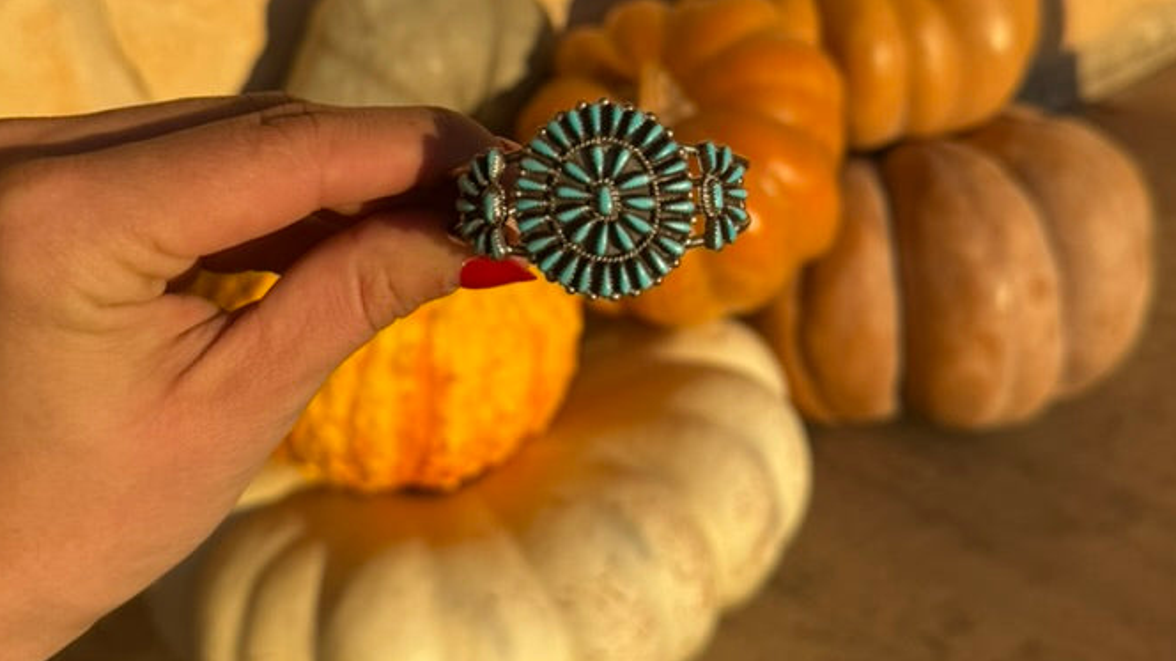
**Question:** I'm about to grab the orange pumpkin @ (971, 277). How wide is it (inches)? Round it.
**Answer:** 8 in

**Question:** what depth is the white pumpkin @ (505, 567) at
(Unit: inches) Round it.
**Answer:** 24 in

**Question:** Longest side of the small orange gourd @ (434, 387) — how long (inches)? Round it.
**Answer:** 6 in

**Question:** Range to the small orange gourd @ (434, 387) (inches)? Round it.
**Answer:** 26 in

